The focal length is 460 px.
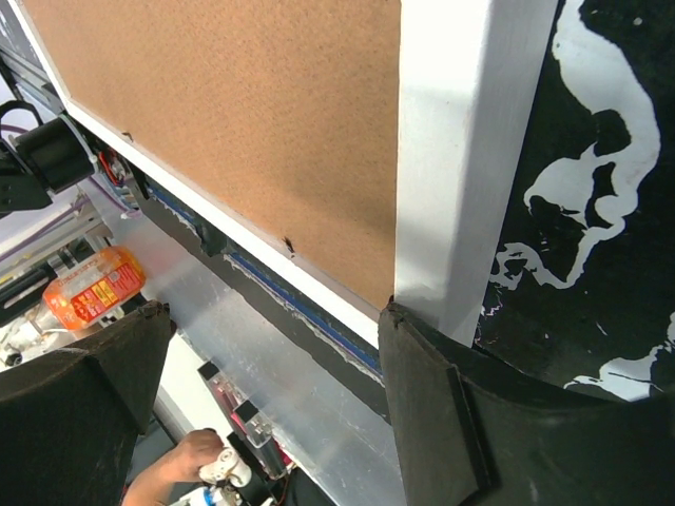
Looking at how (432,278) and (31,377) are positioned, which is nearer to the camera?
(31,377)

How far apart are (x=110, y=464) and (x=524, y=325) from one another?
0.409 ft

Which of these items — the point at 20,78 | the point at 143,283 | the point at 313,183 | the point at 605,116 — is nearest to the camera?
the point at 605,116

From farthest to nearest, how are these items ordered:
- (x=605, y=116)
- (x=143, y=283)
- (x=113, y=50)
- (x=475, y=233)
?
(x=143, y=283), (x=113, y=50), (x=475, y=233), (x=605, y=116)

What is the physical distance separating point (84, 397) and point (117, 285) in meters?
0.72

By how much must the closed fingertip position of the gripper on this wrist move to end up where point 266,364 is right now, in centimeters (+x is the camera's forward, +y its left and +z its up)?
(30.7, 5.0, -9.3)

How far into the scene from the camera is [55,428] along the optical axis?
0.07 m

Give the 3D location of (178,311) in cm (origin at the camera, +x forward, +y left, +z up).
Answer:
(70.8, 25.4, -9.3)

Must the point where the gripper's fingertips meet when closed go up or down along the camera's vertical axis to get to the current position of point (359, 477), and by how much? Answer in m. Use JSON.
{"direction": "down", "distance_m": 0.202}

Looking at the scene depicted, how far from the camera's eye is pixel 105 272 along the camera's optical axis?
0.72 meters

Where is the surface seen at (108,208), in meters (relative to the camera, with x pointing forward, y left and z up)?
(0.647, 0.340, 0.067)

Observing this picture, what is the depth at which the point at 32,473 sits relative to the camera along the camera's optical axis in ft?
0.22

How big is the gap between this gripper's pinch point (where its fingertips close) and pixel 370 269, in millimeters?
40

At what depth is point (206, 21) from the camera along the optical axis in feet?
0.50

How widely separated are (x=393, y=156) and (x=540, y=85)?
0.04 metres

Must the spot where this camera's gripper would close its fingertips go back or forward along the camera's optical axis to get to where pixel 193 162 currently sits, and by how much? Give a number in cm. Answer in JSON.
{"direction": "forward", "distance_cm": 8.1}

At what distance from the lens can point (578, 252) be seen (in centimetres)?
12.1

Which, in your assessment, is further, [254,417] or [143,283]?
[143,283]

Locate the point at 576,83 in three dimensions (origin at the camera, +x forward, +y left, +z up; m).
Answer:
(0.097, -0.048, 0.034)

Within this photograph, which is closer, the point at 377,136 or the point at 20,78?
the point at 377,136

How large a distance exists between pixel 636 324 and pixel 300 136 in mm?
109

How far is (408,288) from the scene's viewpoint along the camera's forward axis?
140mm

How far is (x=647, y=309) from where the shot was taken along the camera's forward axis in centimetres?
11.7

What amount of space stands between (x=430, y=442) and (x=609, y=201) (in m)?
0.07

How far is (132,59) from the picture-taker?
0.704 ft

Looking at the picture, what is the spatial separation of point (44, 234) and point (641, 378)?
843mm

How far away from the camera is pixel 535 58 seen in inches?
3.84
